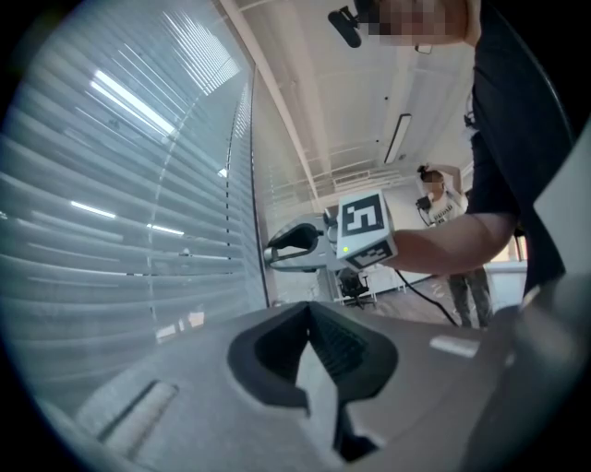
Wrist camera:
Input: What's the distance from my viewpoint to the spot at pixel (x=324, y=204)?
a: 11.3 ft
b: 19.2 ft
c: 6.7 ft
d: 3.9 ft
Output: a
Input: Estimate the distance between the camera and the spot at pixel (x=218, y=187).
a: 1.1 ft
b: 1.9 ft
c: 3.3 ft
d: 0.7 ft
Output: d
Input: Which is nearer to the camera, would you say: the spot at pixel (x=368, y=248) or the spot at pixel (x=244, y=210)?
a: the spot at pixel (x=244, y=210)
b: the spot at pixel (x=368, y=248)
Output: b
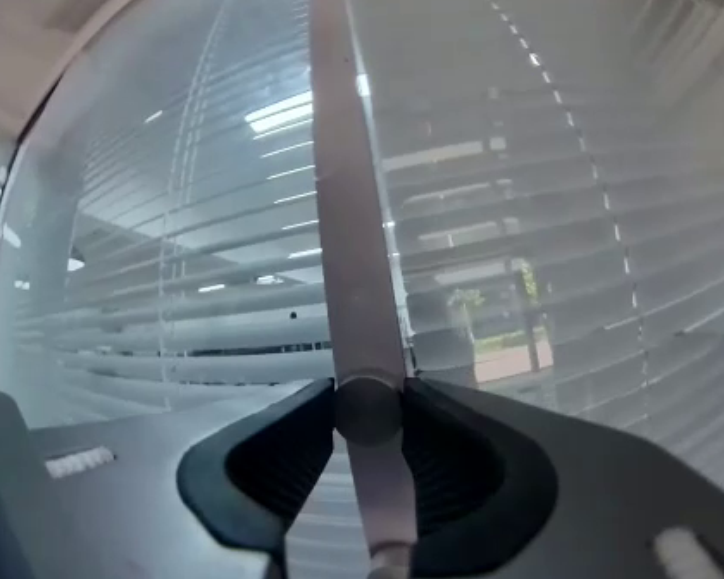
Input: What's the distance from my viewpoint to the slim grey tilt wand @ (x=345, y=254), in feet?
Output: 0.4 ft
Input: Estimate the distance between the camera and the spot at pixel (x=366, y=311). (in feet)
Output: 0.4 ft
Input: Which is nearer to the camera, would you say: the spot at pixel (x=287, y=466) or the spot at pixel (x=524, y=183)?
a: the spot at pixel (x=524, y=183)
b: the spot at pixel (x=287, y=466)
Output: b
